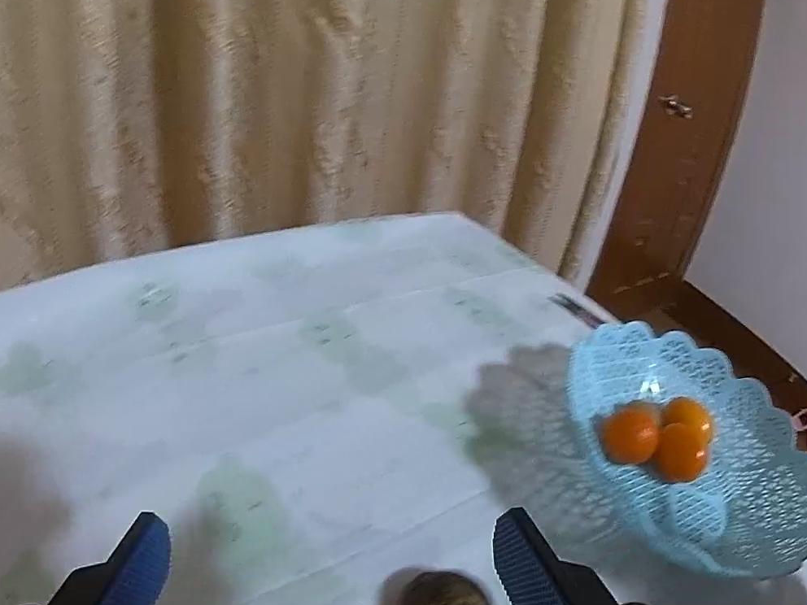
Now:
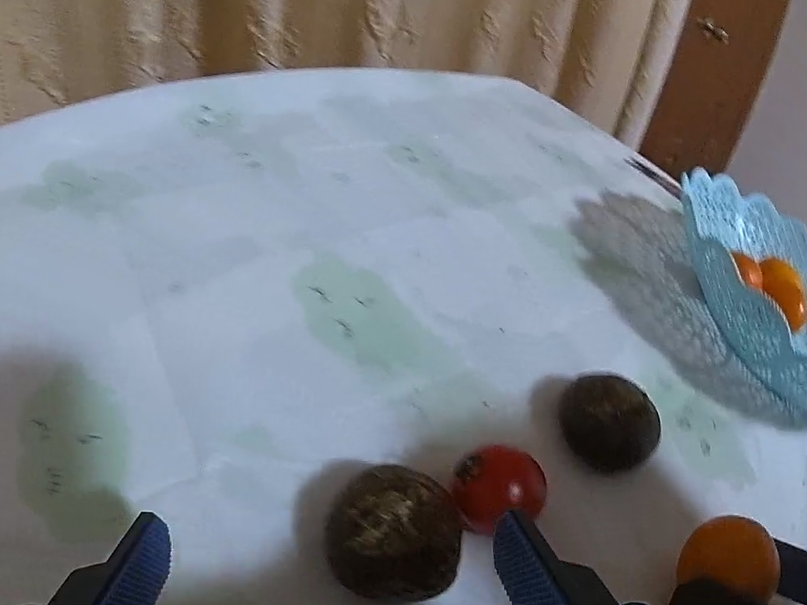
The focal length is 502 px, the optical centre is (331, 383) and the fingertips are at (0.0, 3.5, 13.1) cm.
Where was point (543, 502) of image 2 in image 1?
out of view
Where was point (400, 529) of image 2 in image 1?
out of view
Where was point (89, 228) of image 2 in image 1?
[40, 418]
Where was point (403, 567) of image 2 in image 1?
out of view
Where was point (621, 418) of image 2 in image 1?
out of view
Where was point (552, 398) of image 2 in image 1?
[397, 593]
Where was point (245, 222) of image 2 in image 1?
[166, 423]
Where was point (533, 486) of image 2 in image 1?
out of view
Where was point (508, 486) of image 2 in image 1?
out of view
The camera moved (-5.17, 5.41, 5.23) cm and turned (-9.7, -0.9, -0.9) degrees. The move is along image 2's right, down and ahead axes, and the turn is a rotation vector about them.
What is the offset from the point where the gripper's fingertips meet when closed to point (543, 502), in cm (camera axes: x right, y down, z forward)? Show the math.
In image 1: out of view, so can't triangulate
Depth by eye: about 13.9 cm
Right of the camera: about 6.4 cm
Down from the camera: about 3.6 cm
From the fingertips = (right, down, depth) - fingertips = (6.4, 3.6, 13.9) - (0.0, 3.5, 13.1) = (6.4, 0.1, 0.8) cm
Would the fingertips close on that exact spot? no
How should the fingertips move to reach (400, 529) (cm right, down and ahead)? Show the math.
In image 1: out of view, so can't triangulate
Depth by eye: about 12.6 cm
Right of the camera: about 1.8 cm
Down from the camera: about 3.8 cm
From the fingertips = (right, down, depth) - fingertips = (1.8, 3.8, 12.6) - (0.0, 3.5, 13.1) = (1.8, 0.3, -0.5) cm
Would the fingertips close on that exact spot? yes
